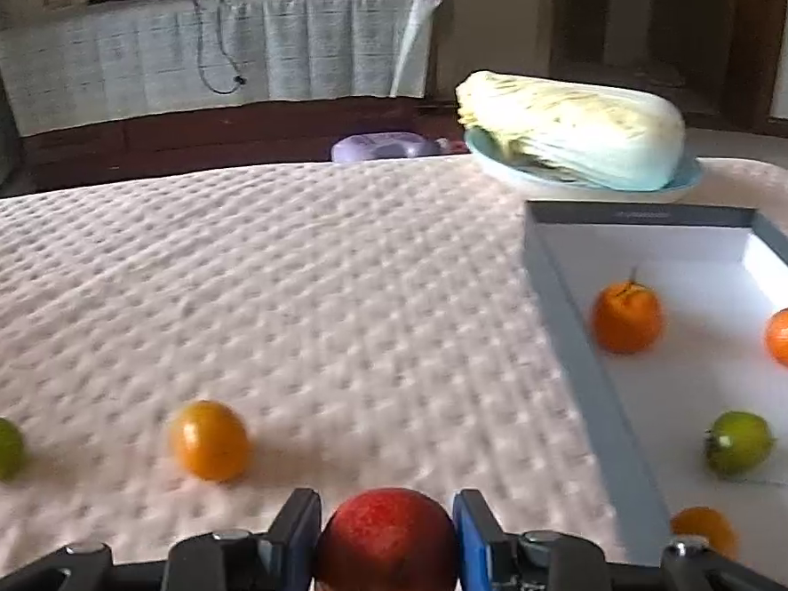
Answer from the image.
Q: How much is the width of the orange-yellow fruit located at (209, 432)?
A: About 32 mm.
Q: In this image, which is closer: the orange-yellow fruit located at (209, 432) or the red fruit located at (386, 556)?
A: The red fruit.
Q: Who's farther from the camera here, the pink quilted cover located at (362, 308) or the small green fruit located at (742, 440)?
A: The pink quilted cover.
